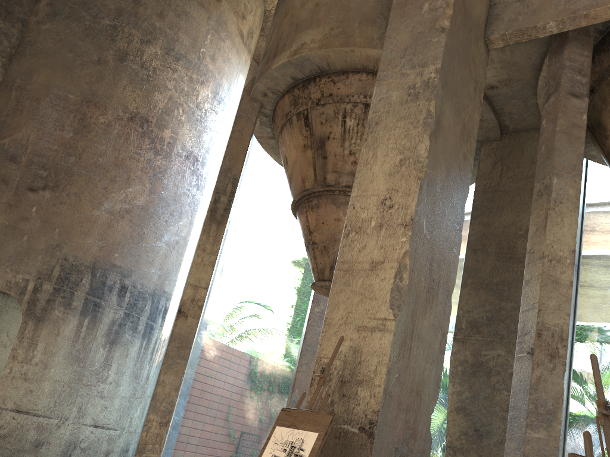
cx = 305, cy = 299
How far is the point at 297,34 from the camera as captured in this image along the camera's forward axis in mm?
7373

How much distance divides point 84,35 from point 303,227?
18.9 feet

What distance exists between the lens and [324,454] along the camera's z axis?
12.4 feet

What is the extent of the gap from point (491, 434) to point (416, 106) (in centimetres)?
440

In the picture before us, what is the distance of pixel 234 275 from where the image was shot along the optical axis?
81.2 feet

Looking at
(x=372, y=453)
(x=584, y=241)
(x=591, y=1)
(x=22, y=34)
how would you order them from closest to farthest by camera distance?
(x=372, y=453), (x=591, y=1), (x=22, y=34), (x=584, y=241)

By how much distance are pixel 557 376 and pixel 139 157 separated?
26.6 feet

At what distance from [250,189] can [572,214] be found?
73.7 ft

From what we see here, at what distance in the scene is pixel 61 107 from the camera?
30.4 ft

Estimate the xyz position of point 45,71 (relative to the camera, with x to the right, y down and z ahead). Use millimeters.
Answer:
(-4675, -4115, 9434)

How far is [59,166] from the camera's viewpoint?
903cm

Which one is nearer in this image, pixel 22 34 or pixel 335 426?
pixel 335 426

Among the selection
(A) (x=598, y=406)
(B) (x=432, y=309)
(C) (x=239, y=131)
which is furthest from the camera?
(C) (x=239, y=131)

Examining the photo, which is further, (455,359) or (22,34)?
(22,34)

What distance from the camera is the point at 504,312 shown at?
7.02m

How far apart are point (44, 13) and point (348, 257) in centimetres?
916

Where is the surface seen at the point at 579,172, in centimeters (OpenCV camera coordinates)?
(270, -125, 515)

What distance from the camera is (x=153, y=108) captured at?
10014mm

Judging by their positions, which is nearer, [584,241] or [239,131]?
[239,131]

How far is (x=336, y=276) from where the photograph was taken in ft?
14.1

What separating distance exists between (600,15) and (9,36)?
9.72 m

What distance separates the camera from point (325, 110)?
7.46 meters

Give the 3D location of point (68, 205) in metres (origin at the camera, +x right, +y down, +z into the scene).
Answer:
(-4.05, -1.61, 8.98)
